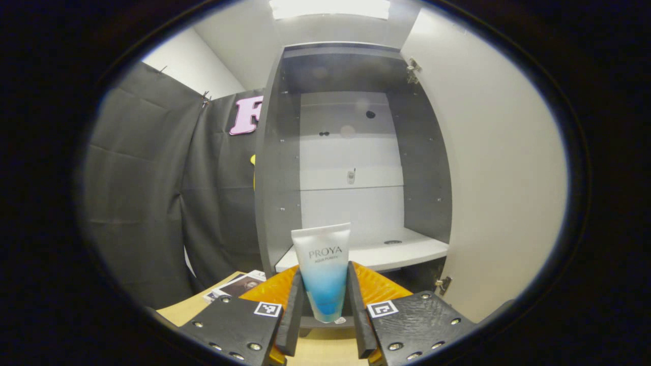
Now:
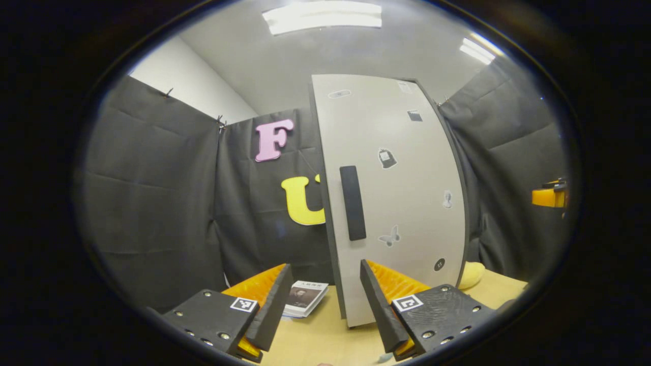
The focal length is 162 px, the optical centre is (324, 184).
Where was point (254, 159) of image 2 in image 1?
[228, 132]
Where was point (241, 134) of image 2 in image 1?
[222, 108]
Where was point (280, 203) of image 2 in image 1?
[247, 179]
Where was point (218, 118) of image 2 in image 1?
[204, 93]
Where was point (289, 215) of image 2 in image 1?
[253, 193]
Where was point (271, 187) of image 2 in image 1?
[240, 162]
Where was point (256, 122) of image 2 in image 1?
[238, 97]
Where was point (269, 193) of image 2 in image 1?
[237, 169]
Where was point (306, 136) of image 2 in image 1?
hidden
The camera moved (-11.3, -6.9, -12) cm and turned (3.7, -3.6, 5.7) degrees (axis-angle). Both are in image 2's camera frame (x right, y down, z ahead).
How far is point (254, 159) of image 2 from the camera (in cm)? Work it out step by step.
Same point in image 1: (228, 132)
Lens distortion: too large to triangulate
Depth by eye ≈ 108.2 cm
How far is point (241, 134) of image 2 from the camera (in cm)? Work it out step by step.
Same point in image 1: (222, 108)
Lens distortion: too large to triangulate
Depth by eye ≈ 114.0 cm
